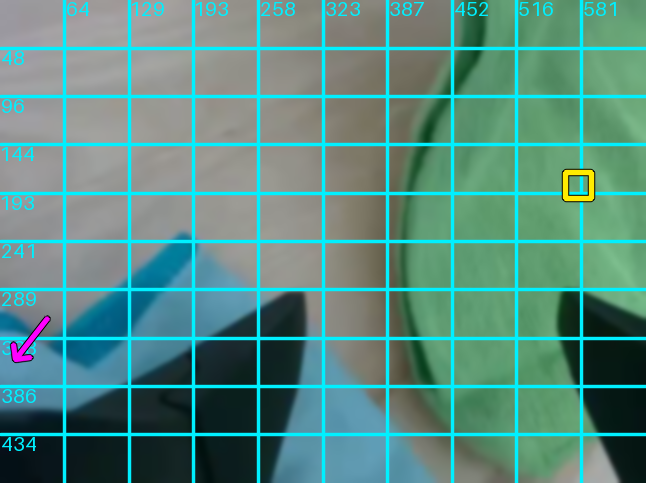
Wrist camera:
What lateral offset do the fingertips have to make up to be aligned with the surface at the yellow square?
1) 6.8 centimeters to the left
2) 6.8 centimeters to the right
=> 2) 6.8 centimeters to the right
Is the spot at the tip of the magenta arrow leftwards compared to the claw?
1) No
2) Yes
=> 2) Yes
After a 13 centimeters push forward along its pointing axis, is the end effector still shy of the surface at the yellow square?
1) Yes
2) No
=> 2) No
